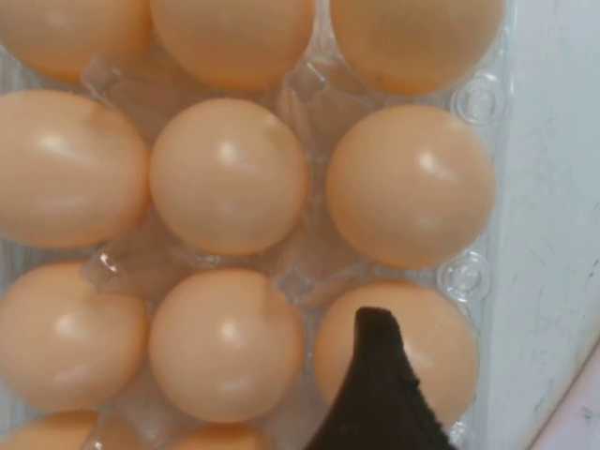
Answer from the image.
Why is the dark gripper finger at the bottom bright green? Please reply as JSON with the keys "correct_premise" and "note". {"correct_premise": false, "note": "The gripper finger at the bottom is black or very dark, not bright green."}
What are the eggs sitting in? A clear plastic carton
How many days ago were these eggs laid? I can't tell from a photo when the eggs were laid.
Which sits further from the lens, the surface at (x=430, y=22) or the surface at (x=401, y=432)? the surface at (x=430, y=22)
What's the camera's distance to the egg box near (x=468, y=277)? 19.5 centimetres
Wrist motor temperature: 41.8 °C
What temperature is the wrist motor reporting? 41.8 °C
